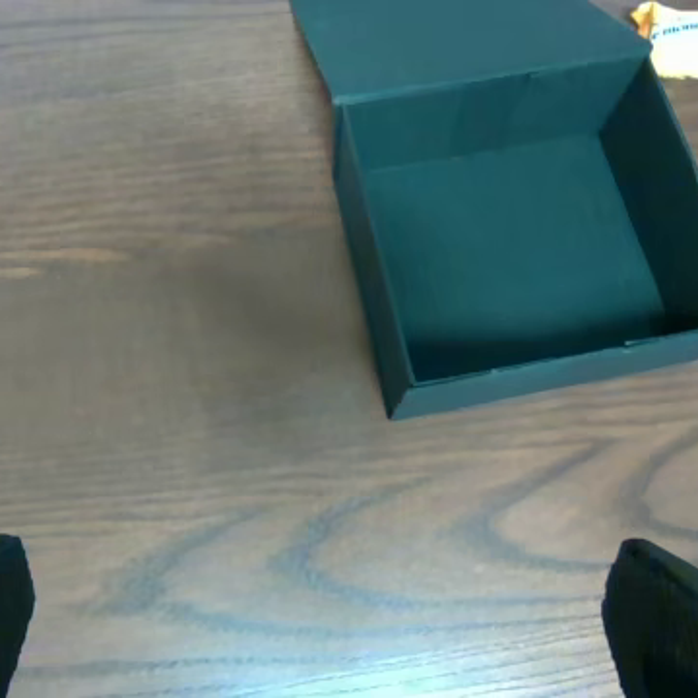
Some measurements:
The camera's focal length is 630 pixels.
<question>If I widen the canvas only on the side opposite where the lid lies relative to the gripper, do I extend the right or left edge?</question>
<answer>left</answer>
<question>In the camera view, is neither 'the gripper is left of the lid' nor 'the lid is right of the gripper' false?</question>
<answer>yes</answer>
